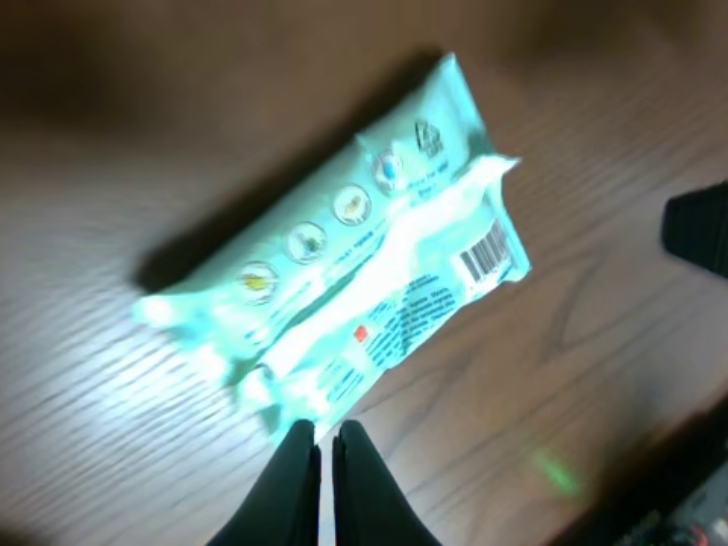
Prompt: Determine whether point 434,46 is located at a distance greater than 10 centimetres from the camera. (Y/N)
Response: Y

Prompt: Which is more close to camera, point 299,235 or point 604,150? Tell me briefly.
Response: Point 299,235.

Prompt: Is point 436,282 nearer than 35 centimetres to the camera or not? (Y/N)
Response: Y

